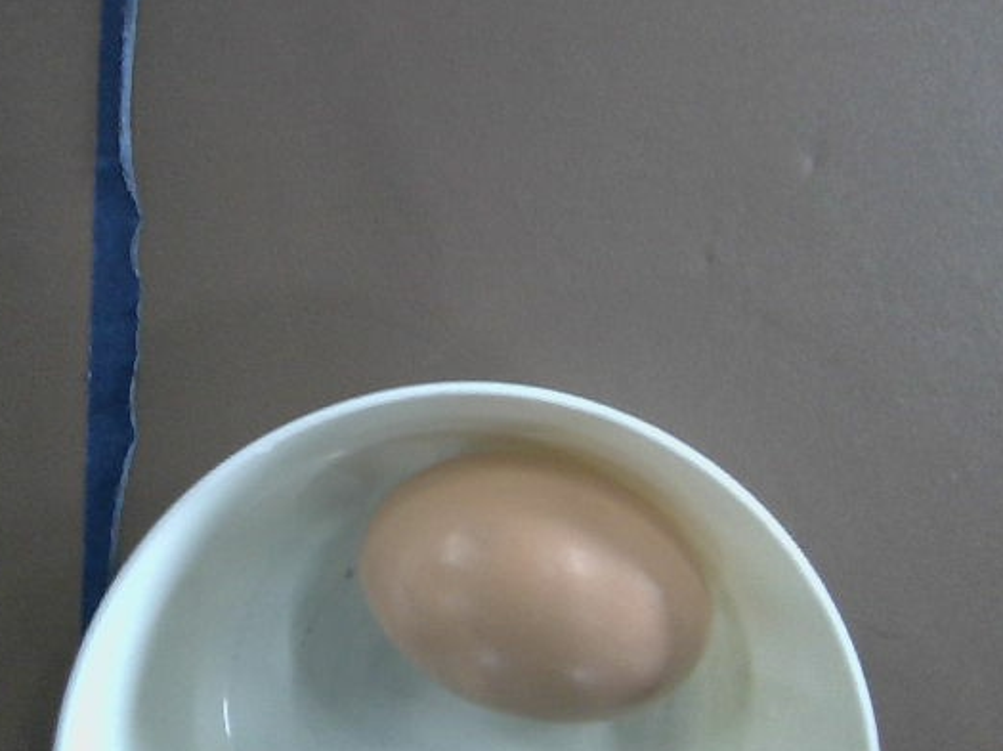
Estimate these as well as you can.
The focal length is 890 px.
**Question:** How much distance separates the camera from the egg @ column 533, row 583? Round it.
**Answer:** 15 centimeters or so.

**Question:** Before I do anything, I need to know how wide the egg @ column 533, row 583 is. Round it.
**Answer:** Somewhere near 6 centimeters.

